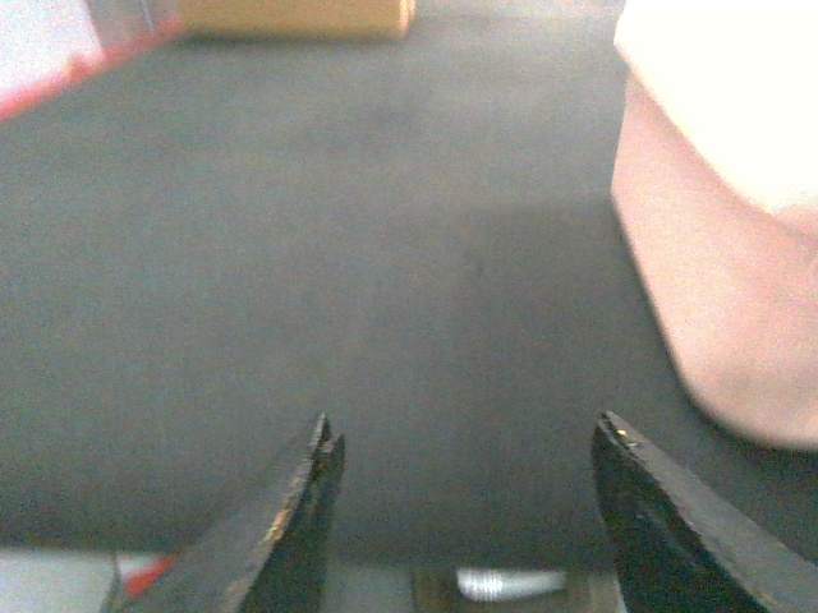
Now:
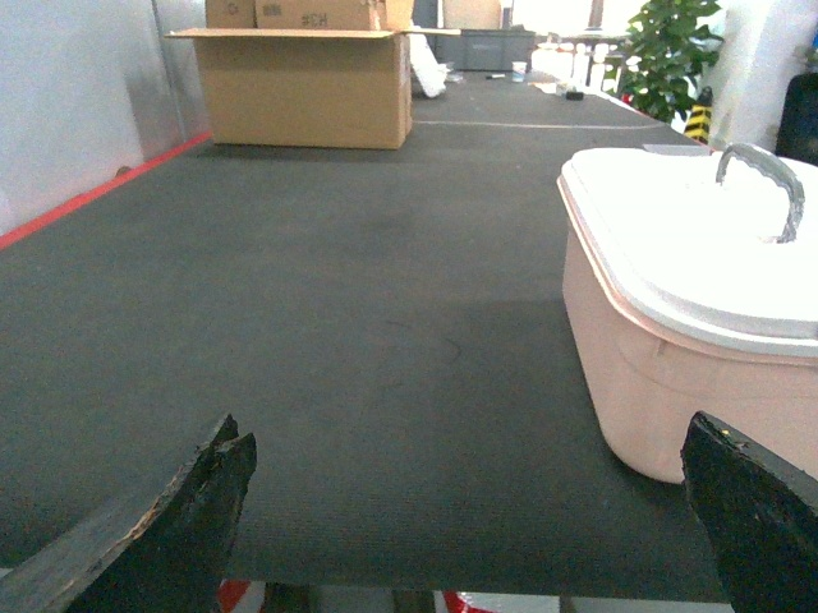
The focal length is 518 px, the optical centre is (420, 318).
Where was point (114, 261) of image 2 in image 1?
[59, 170]
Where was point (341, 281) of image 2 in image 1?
[332, 185]
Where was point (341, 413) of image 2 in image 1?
[330, 350]
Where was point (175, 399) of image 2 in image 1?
[117, 337]
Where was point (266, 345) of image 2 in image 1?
[236, 265]
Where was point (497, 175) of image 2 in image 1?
[518, 59]
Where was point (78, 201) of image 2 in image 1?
[24, 104]
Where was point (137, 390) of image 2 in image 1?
[70, 327]
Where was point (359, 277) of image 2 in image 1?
[354, 180]
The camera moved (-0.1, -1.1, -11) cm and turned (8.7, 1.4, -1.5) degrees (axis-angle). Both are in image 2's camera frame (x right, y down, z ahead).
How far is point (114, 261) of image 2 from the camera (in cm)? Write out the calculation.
Same point in image 1: (59, 170)
Lens distortion: small
Without the rotation = (59, 170) rotated by (-8.7, -1.4, 1.5) degrees = (55, 241)
Shift in x = 55 - 114 = -59 px
Pixels from centre = 55 - 420 = -365 px
Depth = (focal length * move right - pixels from centre * move ahead) / shift = (518 * (-0.1) - (-365) * (-11)) / (-59) = (-51.8 - 4015) / (-59) = -4066.8 / (-59) = 68.9 cm
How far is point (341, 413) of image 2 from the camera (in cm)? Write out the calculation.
Same point in image 1: (330, 350)
Lens distortion: small
Without the rotation = (330, 350) rotated by (-8.7, -1.4, 1.5) degrees = (313, 428)
Shift in x = 313 - 341 = -28 px
Pixels from centre = 313 - 420 = -107 px
Depth = (focal length * move right - pixels from centre * move ahead) / shift = (518 * (-0.1) - (-107) * (-11)) / (-28) = (-51.8 - 1177) / (-28) = -1228.8 / (-28) = 43.9 cm
